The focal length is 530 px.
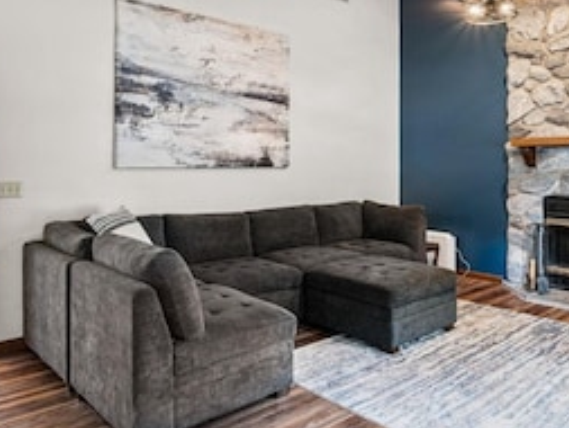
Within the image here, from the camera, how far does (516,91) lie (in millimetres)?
5225

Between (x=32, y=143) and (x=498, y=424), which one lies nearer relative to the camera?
(x=498, y=424)

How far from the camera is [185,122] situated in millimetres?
4264

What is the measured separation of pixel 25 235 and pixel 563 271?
15.3 feet

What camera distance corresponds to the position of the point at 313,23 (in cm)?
509

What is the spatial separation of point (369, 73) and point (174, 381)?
4.25 m

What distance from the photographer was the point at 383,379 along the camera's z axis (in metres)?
3.18

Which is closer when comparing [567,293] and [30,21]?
[30,21]

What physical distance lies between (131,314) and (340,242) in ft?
10.0

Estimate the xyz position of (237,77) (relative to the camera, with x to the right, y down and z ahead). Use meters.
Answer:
(-0.41, -1.22, 4.53)

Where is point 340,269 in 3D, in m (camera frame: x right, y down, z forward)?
(0.41, 0.37, 3.94)

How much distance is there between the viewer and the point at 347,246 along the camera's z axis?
16.1 ft

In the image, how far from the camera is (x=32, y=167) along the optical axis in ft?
11.7

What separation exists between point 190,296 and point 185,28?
2545 millimetres

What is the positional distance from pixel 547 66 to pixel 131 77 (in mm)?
3900

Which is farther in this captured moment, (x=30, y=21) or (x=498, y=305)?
(x=498, y=305)

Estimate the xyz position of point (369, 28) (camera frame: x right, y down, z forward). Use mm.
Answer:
(950, -2090, 5655)

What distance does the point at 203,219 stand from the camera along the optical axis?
4284 mm

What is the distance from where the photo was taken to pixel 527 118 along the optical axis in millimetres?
5179

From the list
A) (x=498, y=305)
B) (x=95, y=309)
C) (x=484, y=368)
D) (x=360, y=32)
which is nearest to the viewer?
(x=95, y=309)

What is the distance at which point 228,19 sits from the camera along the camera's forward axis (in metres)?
4.43

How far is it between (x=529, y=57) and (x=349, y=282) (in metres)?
3.18

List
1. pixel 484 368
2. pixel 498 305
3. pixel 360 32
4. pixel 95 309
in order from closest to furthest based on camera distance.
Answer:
pixel 95 309 → pixel 484 368 → pixel 498 305 → pixel 360 32
